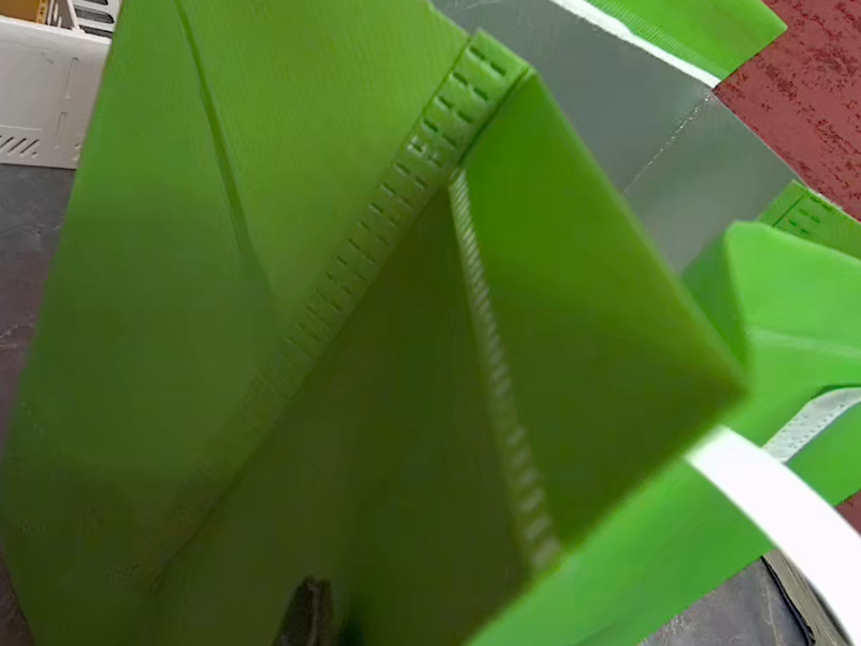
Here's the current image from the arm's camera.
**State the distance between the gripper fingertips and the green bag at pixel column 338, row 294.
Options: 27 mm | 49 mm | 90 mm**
49 mm

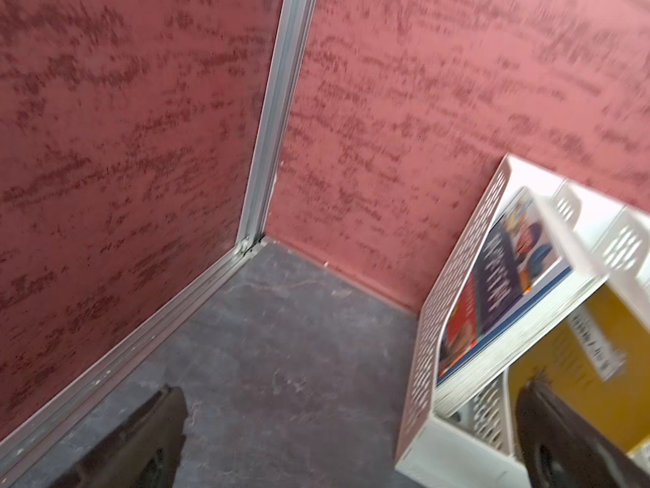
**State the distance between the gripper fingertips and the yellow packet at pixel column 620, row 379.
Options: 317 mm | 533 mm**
317 mm

